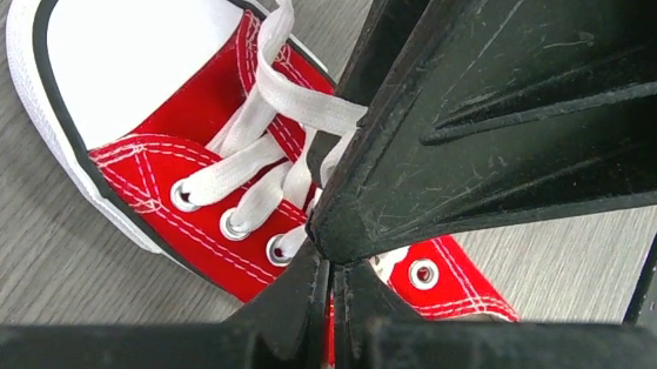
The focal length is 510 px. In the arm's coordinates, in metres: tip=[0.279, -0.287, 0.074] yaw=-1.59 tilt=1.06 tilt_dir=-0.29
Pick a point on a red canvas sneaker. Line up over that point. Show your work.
Red canvas sneaker: pixel (174, 91)
Going straight down, the gripper lands at: (264, 243)
Gap right in the picture ~ -0.043 m
Gap up in the picture ~ 0.044 m
Picture right, in the arm's axes = (cos(yaw), sin(yaw)) = (cos(-1.59), sin(-1.59)) = (-0.019, -1.000)
Picture up, in the arm's axes = (-sin(yaw), cos(yaw)) = (1.000, -0.019)
Move = gap right * picture right + gap up * picture up = -0.043 * (-0.019, -1.000) + 0.044 * (1.000, -0.019) = (0.045, 0.042) m
New position = tip + move = (0.279, -0.287) + (0.045, 0.042) = (0.324, -0.245) m
Distance to move = sqrt(0.045**2 + 0.042**2) = 0.062 m
Already lined up (within 0.02 m)? 0.062 >= 0.02, so no
